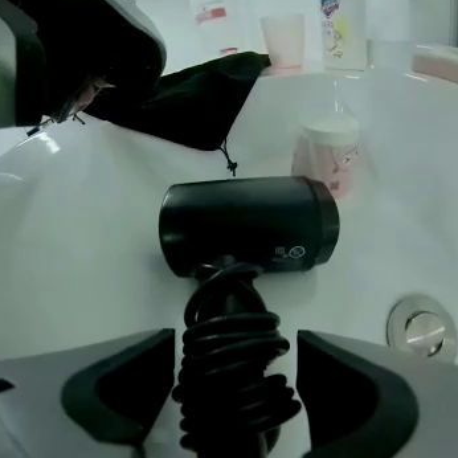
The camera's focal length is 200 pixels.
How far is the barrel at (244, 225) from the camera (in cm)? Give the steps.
Physical span: about 12.4 cm
Edges: (158, 232), (339, 219)
Span in the image = sqrt((339 - 158)^2 + (232 - 219)^2) = 181 px
Distance from the camera = focal length * physical span / span in the image = 200 * 12.4 / 181 = 13.7 cm
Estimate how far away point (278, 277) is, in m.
0.162
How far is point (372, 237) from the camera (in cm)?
15.8
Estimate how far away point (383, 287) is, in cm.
13.6
